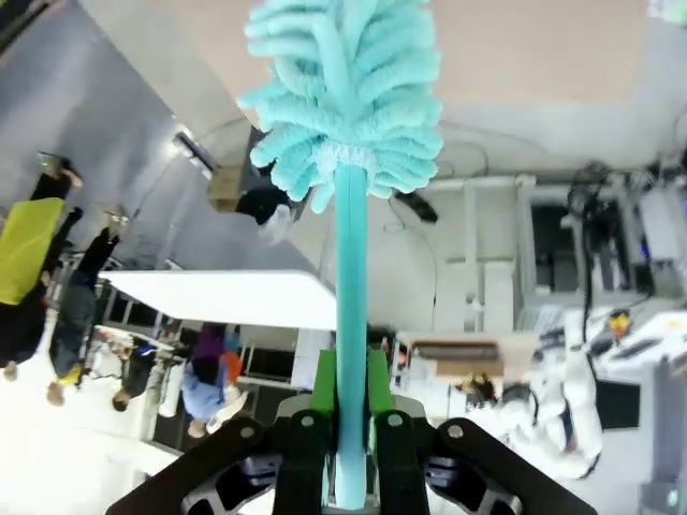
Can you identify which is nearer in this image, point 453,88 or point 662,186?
point 453,88

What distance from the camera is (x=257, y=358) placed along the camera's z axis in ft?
24.204

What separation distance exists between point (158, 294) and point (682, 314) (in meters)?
2.455

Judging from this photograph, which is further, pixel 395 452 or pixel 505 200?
pixel 505 200

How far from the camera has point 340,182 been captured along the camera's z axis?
11.4 cm

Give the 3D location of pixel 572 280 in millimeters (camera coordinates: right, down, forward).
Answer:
(1247, 101, 1914)

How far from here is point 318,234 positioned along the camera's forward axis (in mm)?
2901

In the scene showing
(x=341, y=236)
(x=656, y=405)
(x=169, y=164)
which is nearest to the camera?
(x=341, y=236)

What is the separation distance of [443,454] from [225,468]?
57mm

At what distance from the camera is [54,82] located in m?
1.632

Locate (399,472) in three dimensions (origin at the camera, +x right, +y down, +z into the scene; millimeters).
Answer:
(12, 50, 83)

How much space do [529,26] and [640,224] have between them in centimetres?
176.8

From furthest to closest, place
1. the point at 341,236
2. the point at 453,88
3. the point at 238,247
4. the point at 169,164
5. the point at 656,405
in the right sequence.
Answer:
the point at 656,405
the point at 238,247
the point at 169,164
the point at 453,88
the point at 341,236

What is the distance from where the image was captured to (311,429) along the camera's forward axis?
99mm

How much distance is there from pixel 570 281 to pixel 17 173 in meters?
4.431

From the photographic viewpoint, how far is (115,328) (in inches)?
160.22

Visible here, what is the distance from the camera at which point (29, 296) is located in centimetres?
210.2

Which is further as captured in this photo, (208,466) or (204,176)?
(204,176)

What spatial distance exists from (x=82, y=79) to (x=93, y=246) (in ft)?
6.714

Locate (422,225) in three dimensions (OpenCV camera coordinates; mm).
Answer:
(489, -241, 2519)

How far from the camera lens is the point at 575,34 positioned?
362 mm

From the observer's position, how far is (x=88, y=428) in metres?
5.624

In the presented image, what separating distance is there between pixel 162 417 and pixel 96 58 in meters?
8.032
